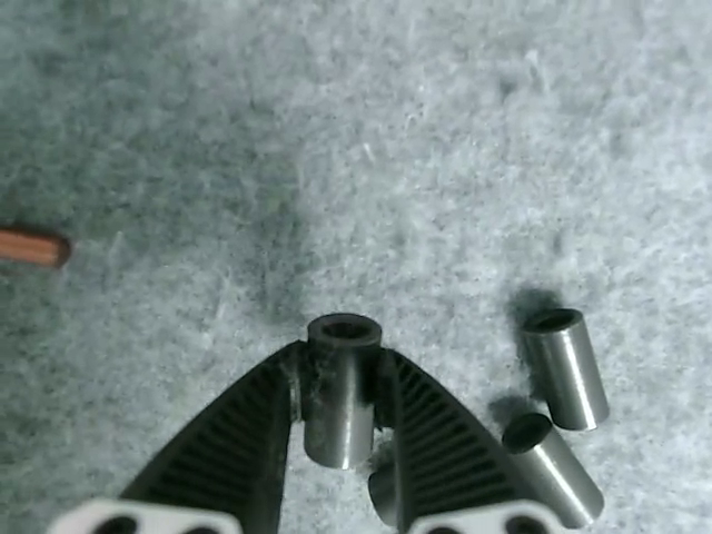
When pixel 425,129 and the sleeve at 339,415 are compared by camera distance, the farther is pixel 425,129.
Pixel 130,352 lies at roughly 16.9 centimeters from the camera.
